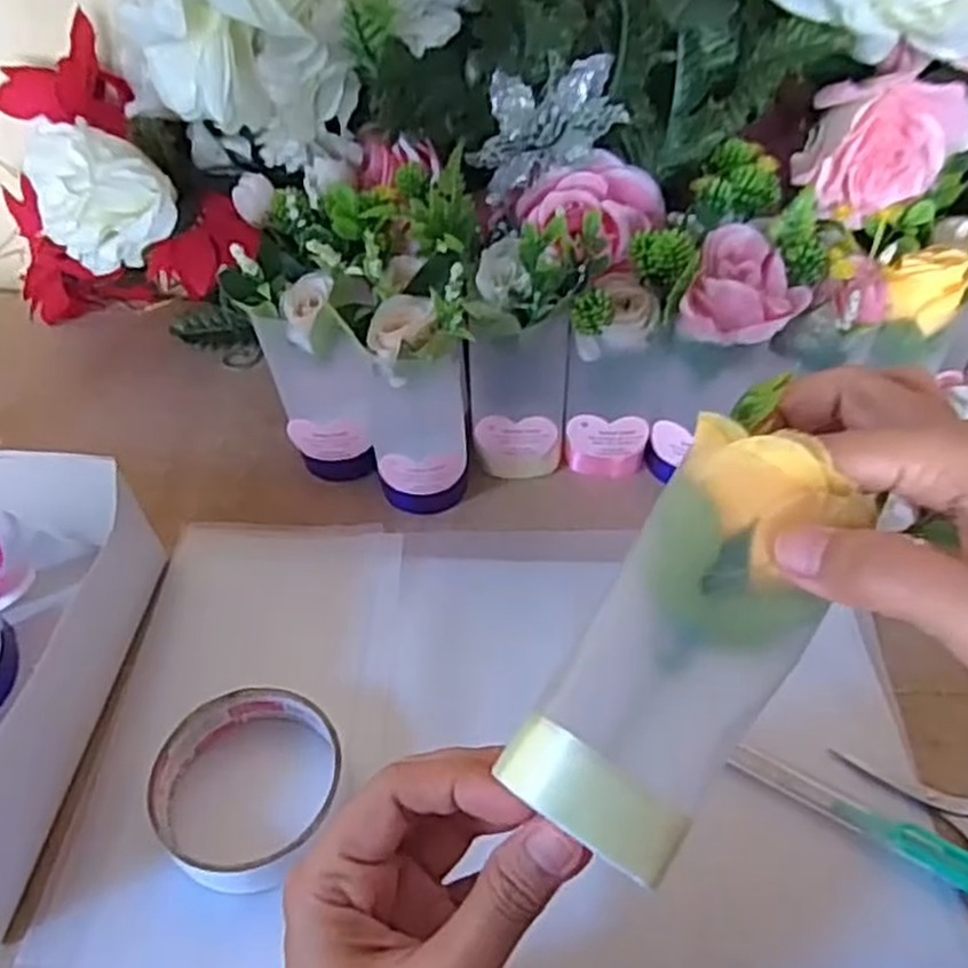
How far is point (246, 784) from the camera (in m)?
0.353
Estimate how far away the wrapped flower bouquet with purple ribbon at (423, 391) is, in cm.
45.2
